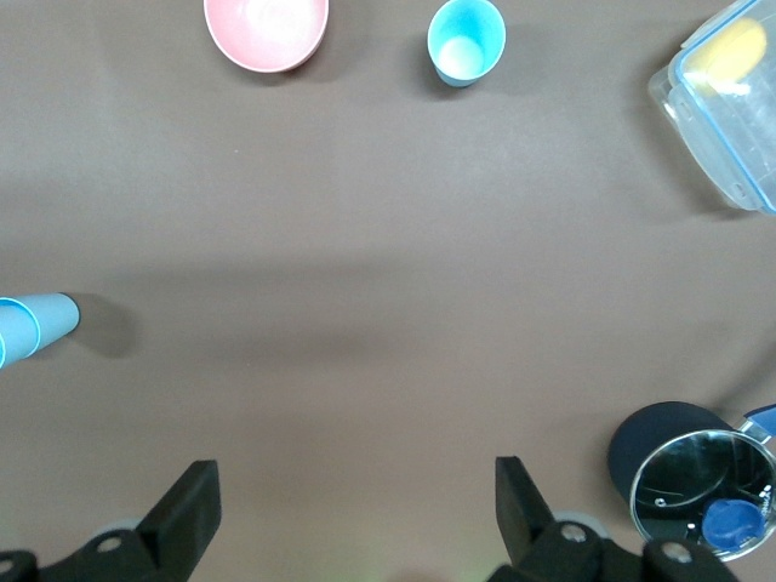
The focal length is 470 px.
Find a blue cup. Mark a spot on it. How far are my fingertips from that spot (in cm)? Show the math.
Where the fingertips would meet: at (360, 463), depth ≈ 16.4 cm
Blue cup: at (467, 30), depth ≈ 51.5 cm
Ahead = object depth − fingertip depth = 51.5 − 16.4 = 35.1 cm
Right of the fingertips ≈ 9.5 cm
Down from the fingertips ≈ -35.0 cm
Distance = √(ahead² + right² + down²) = √(35.1² + 9.5² + (-35.0)²) = 50.5 cm
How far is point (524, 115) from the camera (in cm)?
54.5
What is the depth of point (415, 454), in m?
0.64
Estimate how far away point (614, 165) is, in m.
0.55
